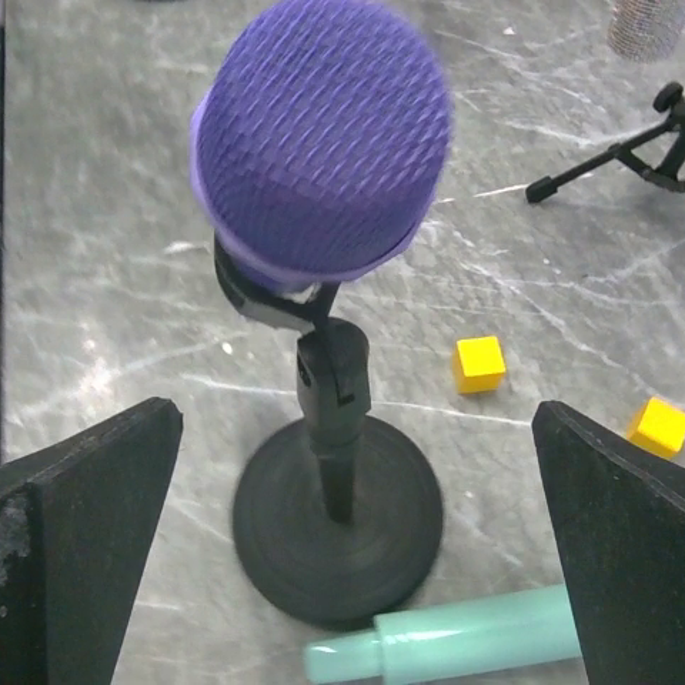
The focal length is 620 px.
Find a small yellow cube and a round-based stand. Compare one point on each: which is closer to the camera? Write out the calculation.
Small yellow cube: pixel (660, 424), depth ≈ 35.5 cm
Round-based stand: pixel (336, 571), depth ≈ 31.7 cm
Compare the depths: 31.7 < 35.5
Closer: round-based stand
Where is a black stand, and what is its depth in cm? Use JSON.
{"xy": [336, 500], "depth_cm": 30.1}
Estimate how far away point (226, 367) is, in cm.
38.3
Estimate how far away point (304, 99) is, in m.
0.100
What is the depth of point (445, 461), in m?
0.363
